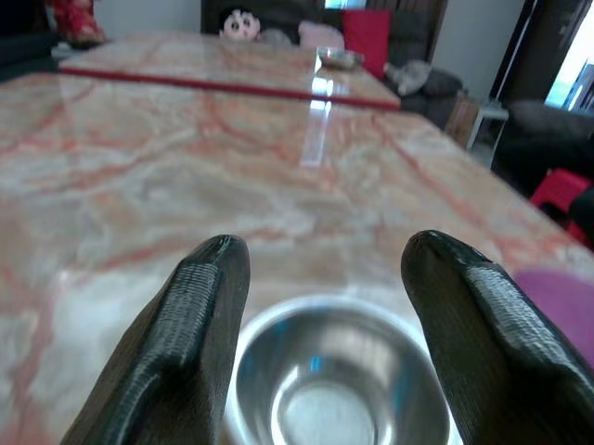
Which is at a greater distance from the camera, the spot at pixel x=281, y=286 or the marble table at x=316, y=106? The marble table at x=316, y=106
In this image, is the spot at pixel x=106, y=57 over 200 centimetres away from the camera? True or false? False
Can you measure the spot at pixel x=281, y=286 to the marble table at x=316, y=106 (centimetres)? 62.2 centimetres
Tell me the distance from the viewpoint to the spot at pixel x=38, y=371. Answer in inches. 9.0 inches
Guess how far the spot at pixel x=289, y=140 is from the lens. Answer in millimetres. 631 millimetres
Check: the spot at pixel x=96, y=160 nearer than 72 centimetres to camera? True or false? True
